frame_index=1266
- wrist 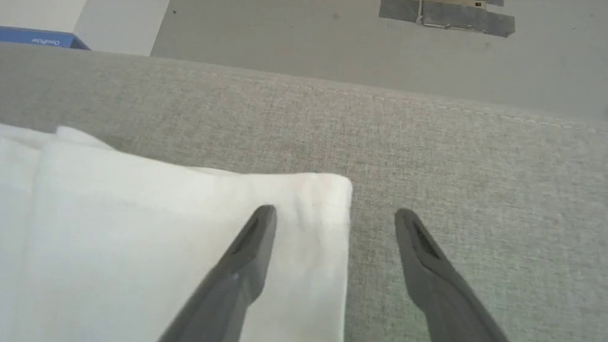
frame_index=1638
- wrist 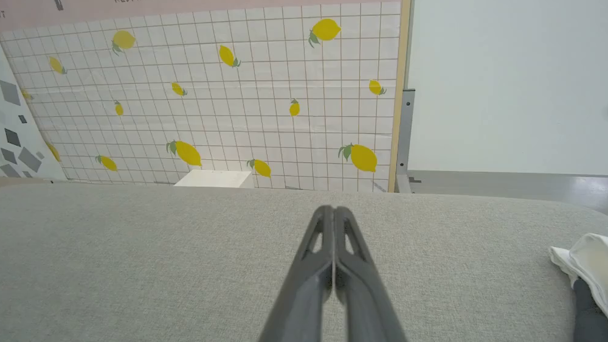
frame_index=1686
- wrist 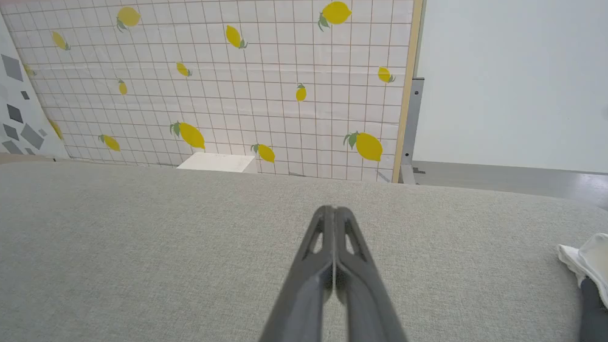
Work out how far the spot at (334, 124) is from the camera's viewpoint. 91.1cm.
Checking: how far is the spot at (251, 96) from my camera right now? 93.3cm.
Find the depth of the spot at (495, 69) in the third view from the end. 54.1cm.
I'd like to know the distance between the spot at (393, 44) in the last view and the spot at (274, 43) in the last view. 31.7cm.
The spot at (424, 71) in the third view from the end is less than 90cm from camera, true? Yes.
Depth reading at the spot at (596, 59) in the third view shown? 80.3cm.
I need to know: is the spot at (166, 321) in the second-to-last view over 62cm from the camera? No.
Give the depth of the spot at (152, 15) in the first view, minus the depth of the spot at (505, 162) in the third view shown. -40.5cm.
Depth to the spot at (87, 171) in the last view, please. 50.7cm.
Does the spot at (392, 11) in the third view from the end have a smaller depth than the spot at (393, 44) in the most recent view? Yes.
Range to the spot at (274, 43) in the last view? 84.4cm.
